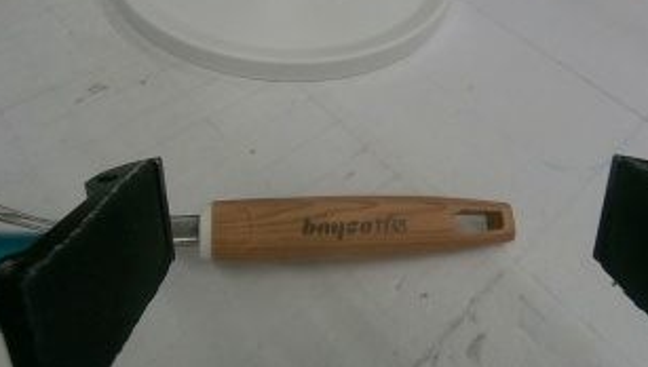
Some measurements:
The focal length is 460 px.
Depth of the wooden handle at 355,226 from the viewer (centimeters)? 16.5 centimetres
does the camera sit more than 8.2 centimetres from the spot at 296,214 yes
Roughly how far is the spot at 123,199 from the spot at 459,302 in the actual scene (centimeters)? 13.5 centimetres
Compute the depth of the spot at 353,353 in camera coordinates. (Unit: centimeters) 16.1 centimetres
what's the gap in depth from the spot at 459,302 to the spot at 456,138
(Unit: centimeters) 4.4 centimetres
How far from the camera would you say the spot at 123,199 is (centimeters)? 7.6 centimetres
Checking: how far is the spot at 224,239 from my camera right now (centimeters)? 15.9 centimetres
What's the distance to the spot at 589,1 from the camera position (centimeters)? 29.1 centimetres
